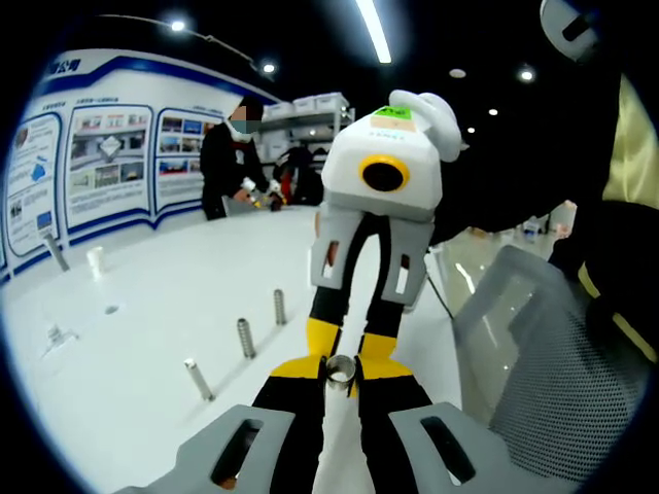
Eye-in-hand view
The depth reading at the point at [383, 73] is 2.6 m.
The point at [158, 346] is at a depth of 0.2 m.
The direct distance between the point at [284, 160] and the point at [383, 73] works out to 2.4 m.
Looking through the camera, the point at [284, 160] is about 2.2 m away.
